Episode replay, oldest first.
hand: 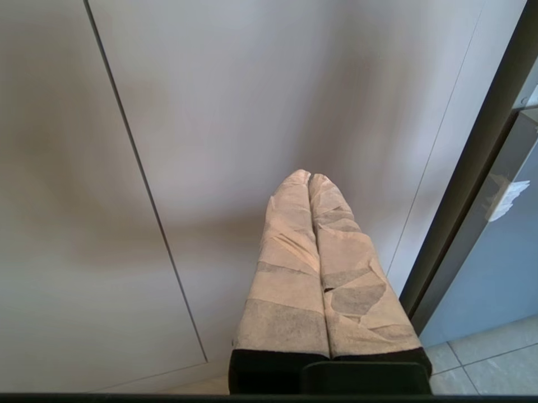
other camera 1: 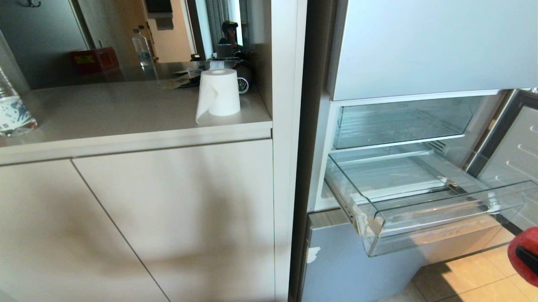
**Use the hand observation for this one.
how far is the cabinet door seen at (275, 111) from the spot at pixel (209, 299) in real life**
40.3 centimetres.

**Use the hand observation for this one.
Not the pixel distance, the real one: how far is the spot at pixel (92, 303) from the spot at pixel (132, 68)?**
41.6 centimetres.

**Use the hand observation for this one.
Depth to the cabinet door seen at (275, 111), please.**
45.2 centimetres.

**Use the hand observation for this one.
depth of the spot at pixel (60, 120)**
38.5 centimetres.

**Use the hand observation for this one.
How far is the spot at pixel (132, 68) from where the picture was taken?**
37.0 centimetres.

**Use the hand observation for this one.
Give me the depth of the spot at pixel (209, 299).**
69.6 centimetres.

